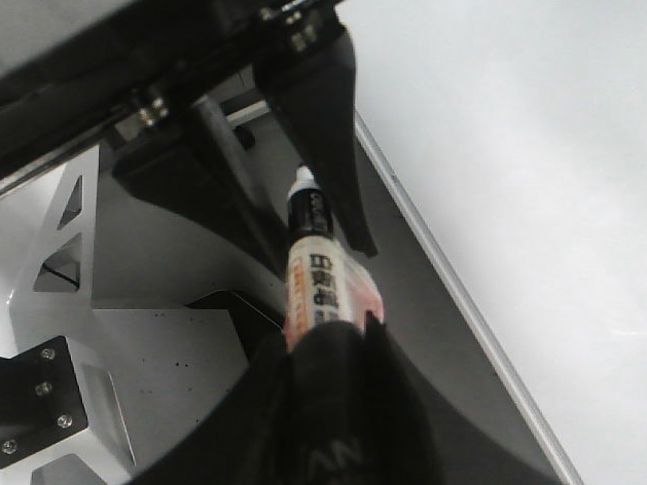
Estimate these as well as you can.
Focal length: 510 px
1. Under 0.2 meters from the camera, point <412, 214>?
Nope
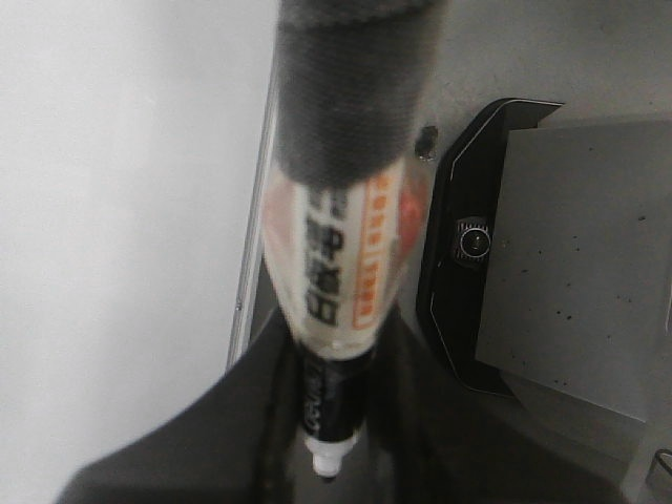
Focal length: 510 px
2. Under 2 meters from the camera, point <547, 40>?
Yep
